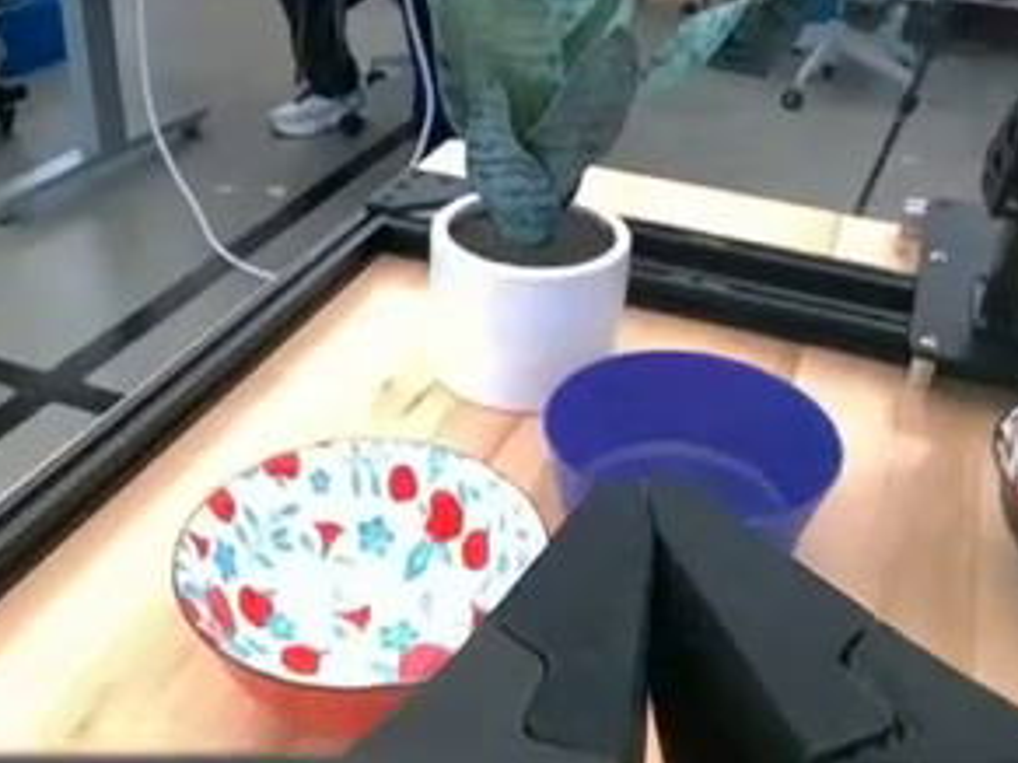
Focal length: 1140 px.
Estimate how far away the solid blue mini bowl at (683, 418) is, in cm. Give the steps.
Actual span ≈ 12.1 cm
Opposite edges: (543, 415), (840, 466)
Apparent span = sqrt((840 - 543)^2 + (466 - 415)^2) = 301 px
Depth = focal length * actual span / apparent span = 1140 * 12.1 / 301 = 45.8 cm
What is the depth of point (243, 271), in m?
2.486
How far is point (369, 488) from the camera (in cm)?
41.8
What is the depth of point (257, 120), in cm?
322.5
